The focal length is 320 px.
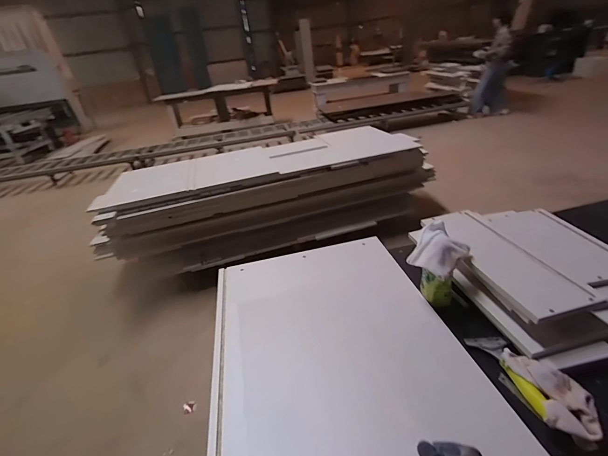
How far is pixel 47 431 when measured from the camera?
66.63 inches

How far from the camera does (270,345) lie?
80.7cm

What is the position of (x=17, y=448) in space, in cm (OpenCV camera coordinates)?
(-144.4, 111.3, 160.7)

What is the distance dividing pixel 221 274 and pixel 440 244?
27.94 inches

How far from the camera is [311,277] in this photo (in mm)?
1036

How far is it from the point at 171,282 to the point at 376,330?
1818 mm

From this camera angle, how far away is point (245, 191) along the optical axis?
2.34 metres

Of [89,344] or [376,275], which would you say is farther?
[89,344]

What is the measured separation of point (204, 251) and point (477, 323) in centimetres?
198.8

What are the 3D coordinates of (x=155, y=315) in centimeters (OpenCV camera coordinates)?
(-103.6, 61.3, 222.4)

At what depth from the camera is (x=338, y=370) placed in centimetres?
74.4

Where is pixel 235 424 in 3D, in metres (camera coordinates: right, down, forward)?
(-0.139, 0.397, 0.644)

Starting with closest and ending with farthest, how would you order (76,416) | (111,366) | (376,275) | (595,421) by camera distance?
1. (595,421)
2. (376,275)
3. (76,416)
4. (111,366)

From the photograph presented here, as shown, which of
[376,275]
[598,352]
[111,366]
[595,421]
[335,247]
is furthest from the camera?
[111,366]

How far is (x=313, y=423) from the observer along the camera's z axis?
663 millimetres

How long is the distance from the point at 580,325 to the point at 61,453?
2070 mm

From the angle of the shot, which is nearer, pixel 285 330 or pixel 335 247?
pixel 285 330

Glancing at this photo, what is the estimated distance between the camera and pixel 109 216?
6.594 feet

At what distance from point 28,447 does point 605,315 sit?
242.6 centimetres

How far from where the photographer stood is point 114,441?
1.50 m

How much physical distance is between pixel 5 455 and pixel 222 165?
79.78 inches

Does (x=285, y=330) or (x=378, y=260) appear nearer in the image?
(x=285, y=330)

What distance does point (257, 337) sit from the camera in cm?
83.1
